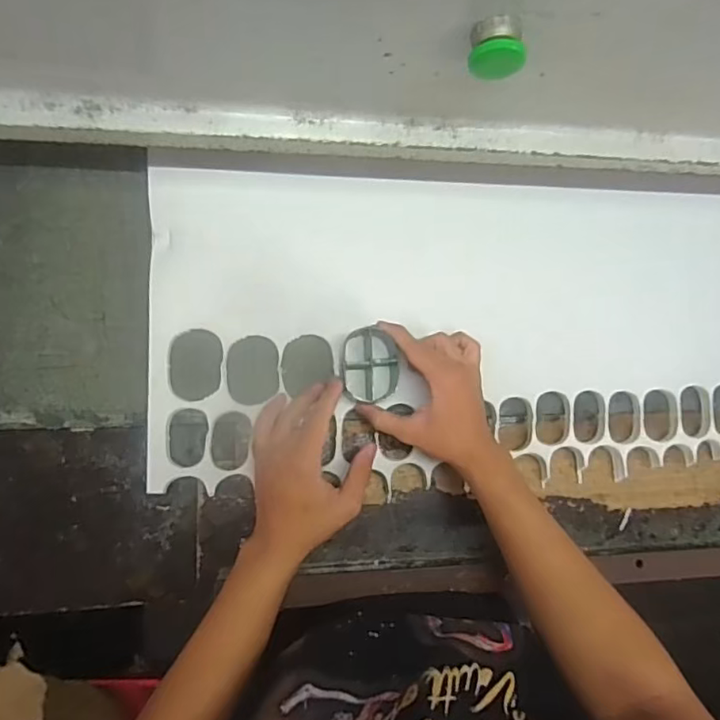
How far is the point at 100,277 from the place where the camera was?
55.3 cm

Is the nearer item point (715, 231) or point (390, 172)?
point (390, 172)

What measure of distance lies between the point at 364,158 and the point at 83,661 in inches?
56.91

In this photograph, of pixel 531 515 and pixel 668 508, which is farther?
pixel 668 508

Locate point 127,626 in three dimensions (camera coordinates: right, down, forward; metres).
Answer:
(-0.569, 0.651, 1.397)

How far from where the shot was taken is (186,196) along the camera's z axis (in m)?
0.56

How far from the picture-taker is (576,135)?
0.53 m

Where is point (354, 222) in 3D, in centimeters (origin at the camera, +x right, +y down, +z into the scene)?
(-0.6, -14.7, 61.6)

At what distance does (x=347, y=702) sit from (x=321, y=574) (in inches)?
6.61

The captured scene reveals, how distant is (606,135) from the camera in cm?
53.2

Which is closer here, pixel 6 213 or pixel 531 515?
pixel 531 515

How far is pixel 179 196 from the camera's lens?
0.55 meters

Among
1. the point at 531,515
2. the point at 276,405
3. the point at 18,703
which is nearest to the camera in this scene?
the point at 531,515

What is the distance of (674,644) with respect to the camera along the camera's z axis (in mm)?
1585

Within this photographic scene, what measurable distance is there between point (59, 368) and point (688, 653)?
1.80m

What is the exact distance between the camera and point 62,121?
46.6cm

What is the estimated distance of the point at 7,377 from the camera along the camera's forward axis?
52.9cm

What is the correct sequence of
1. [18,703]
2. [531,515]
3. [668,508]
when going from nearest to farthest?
[531,515] < [668,508] < [18,703]

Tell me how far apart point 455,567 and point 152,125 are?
482 millimetres

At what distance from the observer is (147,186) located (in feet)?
1.81

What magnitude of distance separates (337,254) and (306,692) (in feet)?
1.33

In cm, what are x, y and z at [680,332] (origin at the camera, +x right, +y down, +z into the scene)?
(37.0, -3.2, 65.4)

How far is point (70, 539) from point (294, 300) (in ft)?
1.03
